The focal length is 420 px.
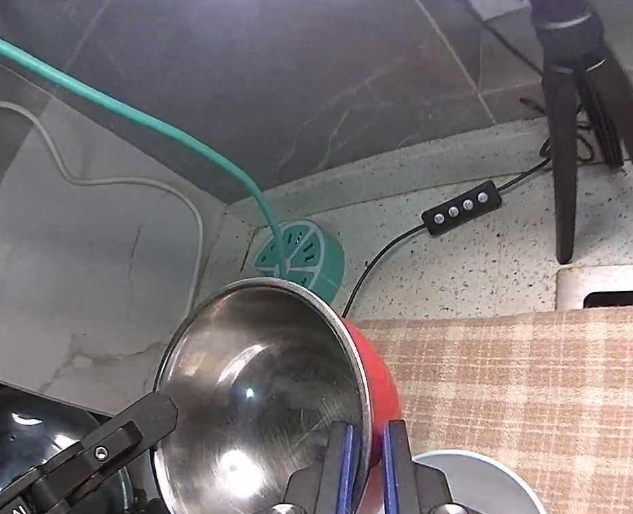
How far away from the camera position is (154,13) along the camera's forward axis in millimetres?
275

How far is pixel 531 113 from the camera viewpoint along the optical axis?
0.921 feet

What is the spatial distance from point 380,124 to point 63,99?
34.7 cm

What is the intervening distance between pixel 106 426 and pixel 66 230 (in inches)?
12.72

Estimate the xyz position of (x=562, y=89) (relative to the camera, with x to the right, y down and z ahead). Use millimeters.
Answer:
(111, -84, 161)

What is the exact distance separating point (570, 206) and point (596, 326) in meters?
0.075

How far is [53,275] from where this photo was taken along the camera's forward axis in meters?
0.373

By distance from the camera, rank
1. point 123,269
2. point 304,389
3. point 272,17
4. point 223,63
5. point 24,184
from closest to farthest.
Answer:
1. point 304,389
2. point 272,17
3. point 223,63
4. point 24,184
5. point 123,269

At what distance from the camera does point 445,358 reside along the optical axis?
264 mm

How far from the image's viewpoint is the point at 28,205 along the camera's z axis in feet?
1.178

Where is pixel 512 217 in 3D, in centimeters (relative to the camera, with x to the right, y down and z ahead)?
(15.7, -3.7, 31.4)

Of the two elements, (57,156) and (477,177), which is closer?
(477,177)

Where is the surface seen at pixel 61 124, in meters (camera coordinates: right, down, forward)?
(-0.285, -0.158, 0.389)

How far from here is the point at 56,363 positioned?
14.22 inches

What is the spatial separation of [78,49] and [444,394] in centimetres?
43.1

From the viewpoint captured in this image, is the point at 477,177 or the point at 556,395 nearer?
the point at 556,395

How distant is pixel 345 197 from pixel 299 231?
0.197 ft

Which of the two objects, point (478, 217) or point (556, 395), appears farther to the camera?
point (478, 217)

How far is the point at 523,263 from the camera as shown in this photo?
29.0 cm

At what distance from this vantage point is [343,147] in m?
0.391

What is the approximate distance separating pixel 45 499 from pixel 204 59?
32.8cm

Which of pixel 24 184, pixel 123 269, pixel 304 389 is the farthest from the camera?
pixel 123 269

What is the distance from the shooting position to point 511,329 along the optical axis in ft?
0.795
